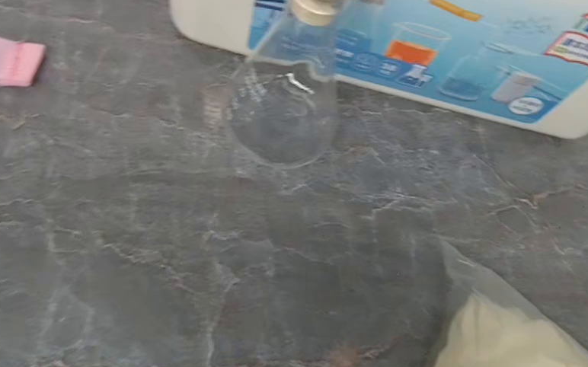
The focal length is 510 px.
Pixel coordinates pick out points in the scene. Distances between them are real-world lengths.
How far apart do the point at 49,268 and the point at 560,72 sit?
0.279 m

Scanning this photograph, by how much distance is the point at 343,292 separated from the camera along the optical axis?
0.269 meters

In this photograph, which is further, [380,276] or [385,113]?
[385,113]

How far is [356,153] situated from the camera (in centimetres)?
30.5

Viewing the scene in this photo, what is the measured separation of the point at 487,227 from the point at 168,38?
0.218m

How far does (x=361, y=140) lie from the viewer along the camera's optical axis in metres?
0.310

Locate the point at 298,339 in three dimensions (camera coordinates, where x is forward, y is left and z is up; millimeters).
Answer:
(254, -2, -70)

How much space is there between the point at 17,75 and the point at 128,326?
14.0 centimetres

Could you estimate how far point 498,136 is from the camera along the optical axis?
0.335 m

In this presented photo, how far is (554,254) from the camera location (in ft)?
1.010

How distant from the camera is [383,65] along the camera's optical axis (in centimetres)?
29.2

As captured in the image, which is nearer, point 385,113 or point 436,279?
point 436,279

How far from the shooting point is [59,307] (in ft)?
0.771

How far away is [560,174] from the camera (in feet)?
1.098

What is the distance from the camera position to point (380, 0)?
24.5 centimetres

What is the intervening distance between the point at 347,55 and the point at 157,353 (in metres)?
0.174

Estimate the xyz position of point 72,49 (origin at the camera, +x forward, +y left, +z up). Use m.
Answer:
(0.291, 0.127, 0.073)

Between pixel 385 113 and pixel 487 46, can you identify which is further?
pixel 385 113

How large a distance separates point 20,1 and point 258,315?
21.8 centimetres

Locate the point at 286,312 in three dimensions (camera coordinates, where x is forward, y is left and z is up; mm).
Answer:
(258, 3, -59)

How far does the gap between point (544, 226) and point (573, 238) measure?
0.064 ft
